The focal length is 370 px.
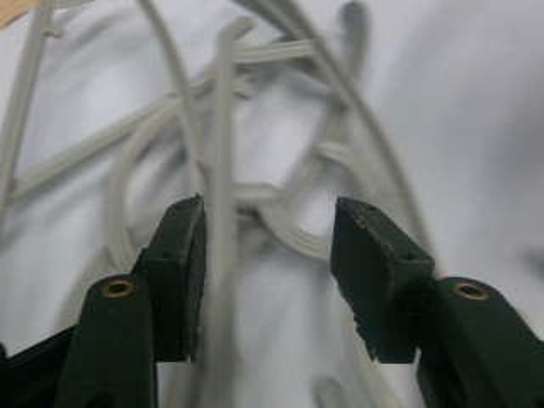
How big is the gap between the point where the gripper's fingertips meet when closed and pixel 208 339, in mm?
71

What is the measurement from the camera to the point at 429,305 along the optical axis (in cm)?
6.5

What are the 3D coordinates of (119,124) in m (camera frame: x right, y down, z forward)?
(-0.091, -0.047, 0.213)

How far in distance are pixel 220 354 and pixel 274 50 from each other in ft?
0.597

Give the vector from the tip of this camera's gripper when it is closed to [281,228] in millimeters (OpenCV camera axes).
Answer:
(5, 4, 61)

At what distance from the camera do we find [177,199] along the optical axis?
20.1 centimetres

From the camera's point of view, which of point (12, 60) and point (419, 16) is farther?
point (419, 16)

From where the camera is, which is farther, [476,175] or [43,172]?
[476,175]

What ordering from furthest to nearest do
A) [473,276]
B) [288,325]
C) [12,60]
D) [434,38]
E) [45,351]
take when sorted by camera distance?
[434,38] > [12,60] > [473,276] > [288,325] > [45,351]

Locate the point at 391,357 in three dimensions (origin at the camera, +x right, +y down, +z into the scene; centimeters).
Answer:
(2.2, 2.8, 7.0)

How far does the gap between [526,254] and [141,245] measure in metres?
0.197

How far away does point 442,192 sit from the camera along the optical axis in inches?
8.56

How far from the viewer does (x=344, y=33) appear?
27.8 centimetres

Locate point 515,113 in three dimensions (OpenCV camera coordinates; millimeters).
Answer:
(156, -59, 252)

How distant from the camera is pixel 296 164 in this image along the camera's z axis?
0.219m

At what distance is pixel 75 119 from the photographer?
22.2 centimetres

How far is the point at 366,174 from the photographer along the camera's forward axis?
195mm

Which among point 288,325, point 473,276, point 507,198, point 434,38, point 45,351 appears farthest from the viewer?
point 434,38

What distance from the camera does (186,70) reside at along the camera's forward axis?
24.9cm

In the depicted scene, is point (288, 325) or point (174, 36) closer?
point (288, 325)

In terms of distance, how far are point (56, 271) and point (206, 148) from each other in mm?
105

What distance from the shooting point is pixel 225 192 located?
0.601 ft

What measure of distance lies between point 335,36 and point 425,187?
134 millimetres

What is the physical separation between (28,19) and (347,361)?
0.320 metres

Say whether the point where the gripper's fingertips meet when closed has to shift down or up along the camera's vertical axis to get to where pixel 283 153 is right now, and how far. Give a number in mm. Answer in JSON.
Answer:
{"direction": "up", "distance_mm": 37}

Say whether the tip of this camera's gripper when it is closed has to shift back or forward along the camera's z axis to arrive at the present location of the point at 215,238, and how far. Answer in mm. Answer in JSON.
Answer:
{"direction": "forward", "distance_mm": 57}

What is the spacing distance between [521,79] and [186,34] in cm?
23.6
